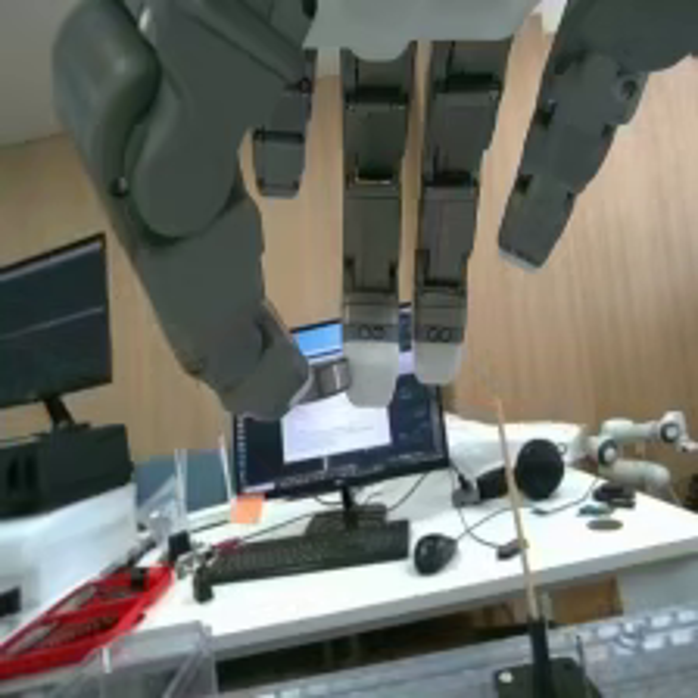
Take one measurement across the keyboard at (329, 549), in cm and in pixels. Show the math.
Real size ≈ 41.1 cm
Opposite edges: (194, 578), (405, 534)
Size in pixels = √((405 - 194)² + (578 - 534)²) = 216 px
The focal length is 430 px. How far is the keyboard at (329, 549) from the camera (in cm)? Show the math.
Distance = focal length · real size / size in pixels = 430 · 41.1 / 216 = 81.8 cm
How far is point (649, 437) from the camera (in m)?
2.387
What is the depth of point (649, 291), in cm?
268.5
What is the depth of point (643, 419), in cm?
263.8
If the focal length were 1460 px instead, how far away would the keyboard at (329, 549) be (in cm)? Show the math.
Distance = focal length · real size / size in pixels = 1460 · 41.1 / 216 = 277.8 cm
